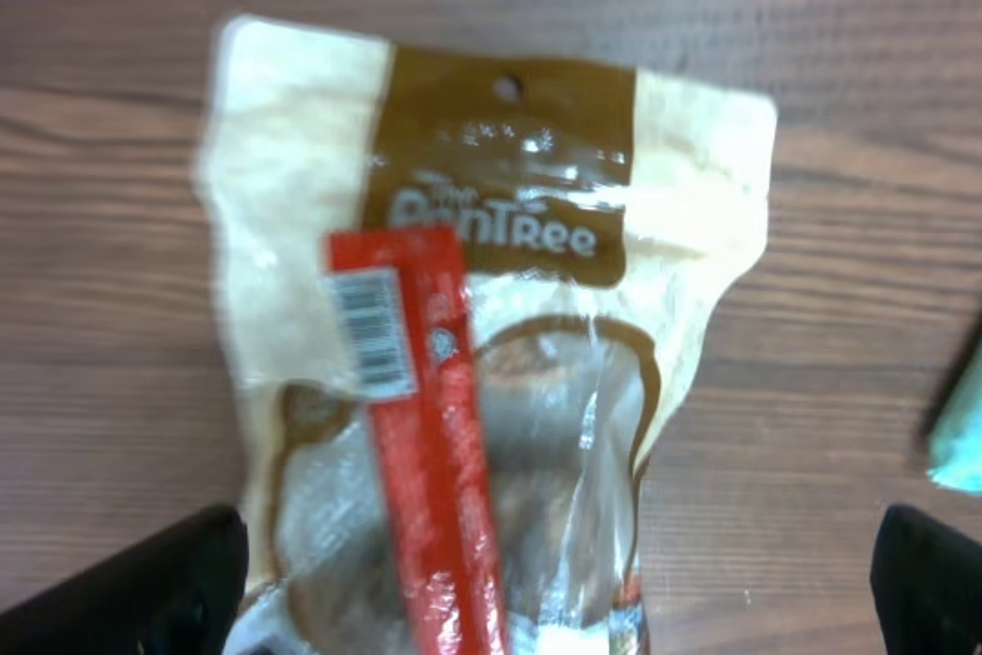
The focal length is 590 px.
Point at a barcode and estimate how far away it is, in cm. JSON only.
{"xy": [364, 288], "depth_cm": 14.6}
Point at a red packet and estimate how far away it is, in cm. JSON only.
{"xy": [397, 270], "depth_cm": 14.6}
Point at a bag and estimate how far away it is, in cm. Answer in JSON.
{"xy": [588, 166], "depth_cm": 16.4}
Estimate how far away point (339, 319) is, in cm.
16.1
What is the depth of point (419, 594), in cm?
16.5
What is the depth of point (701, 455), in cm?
20.0
